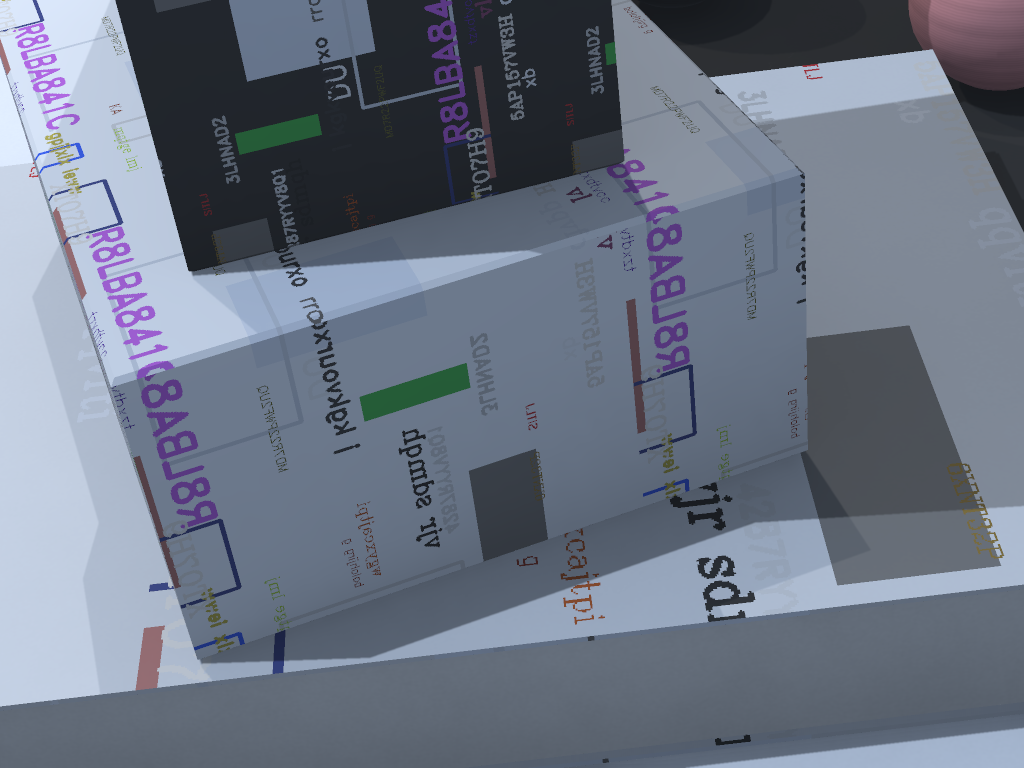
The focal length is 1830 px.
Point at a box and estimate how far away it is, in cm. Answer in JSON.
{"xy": [423, 339], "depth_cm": 25.6}
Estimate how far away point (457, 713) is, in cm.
28.2
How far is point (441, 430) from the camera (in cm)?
26.7
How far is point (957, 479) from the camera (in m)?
0.289
